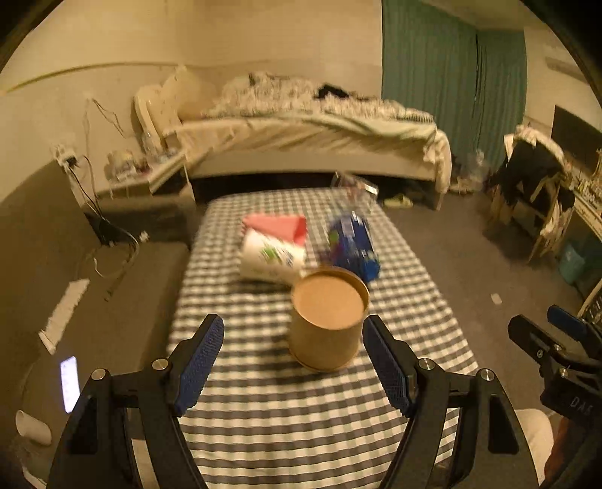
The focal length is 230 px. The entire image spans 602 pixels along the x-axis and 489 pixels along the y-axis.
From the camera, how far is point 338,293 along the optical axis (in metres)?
0.224

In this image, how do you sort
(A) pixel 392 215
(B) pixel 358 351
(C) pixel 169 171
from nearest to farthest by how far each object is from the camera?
1. (B) pixel 358 351
2. (C) pixel 169 171
3. (A) pixel 392 215

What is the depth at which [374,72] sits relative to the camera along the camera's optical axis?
197.9 cm

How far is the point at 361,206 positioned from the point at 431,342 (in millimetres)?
345

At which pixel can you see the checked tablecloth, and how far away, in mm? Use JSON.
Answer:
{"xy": [285, 406], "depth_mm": 207}

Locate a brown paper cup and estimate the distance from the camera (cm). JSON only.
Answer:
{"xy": [325, 320], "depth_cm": 19.9}

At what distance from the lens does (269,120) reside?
121.4 centimetres

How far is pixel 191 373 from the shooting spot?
0.074 meters

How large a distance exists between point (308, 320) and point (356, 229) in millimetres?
181

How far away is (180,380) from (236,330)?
21.8 centimetres

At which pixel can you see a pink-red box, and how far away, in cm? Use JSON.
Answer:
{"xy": [278, 225], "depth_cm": 35.1}

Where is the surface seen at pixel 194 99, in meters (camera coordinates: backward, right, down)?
(-1.565, -0.868, -1.405)

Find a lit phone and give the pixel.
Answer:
(69, 383)

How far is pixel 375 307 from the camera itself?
11.88 inches

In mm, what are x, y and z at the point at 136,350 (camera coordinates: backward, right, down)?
(-446, -385, 228)

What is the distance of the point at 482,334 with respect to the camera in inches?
29.19

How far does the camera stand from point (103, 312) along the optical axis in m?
0.508

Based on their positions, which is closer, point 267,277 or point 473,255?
point 267,277

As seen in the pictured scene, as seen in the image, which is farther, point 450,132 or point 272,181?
point 450,132

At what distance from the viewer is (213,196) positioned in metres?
1.628

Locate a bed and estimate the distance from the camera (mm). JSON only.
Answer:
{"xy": [309, 138], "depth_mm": 1261}

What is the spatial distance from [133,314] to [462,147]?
12.947 feet

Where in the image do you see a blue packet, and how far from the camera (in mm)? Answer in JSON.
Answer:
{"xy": [356, 242], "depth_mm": 306}
